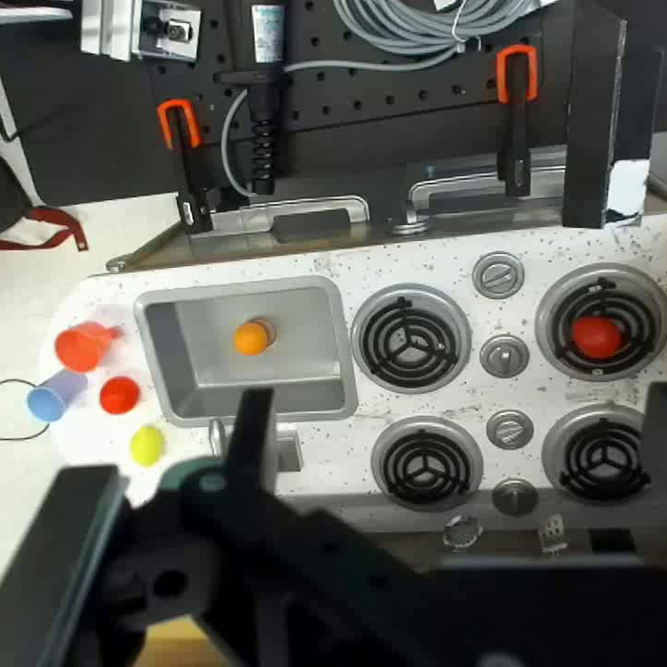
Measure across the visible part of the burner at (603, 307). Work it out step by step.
Real size ≈ 12.6 cm
Endpoints: (603, 265), (603, 380)
Apparent size = 380 - 265 = 115 px
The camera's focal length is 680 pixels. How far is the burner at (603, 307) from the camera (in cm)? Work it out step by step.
Distance = focal length * real size / apparent size = 680 * 12.6 / 115 = 74.5 cm
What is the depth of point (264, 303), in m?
0.874
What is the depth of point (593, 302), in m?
0.711
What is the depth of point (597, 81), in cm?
49.3
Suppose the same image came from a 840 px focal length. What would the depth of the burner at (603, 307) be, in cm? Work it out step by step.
Distance = focal length * real size / apparent size = 840 * 12.6 / 115 = 92.0 cm
